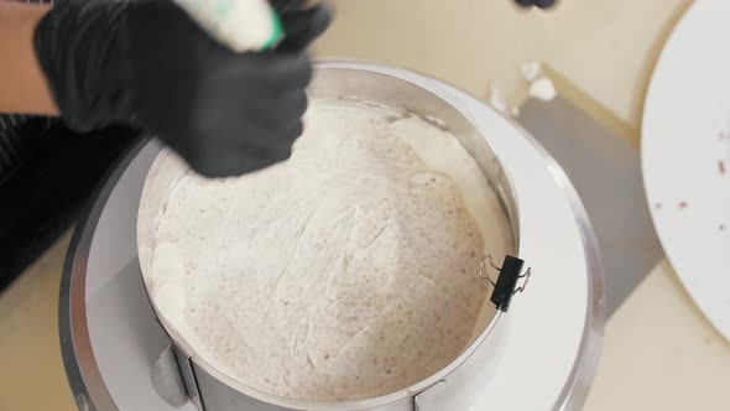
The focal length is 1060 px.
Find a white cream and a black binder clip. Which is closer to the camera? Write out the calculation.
White cream: at (334, 258), depth ≈ 62.7 cm
Black binder clip: at (505, 280), depth ≈ 54.8 cm
Compare the depths: 54.8 < 62.7
Answer: black binder clip
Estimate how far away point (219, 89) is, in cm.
48.1
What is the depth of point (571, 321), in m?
0.611
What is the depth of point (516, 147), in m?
0.674
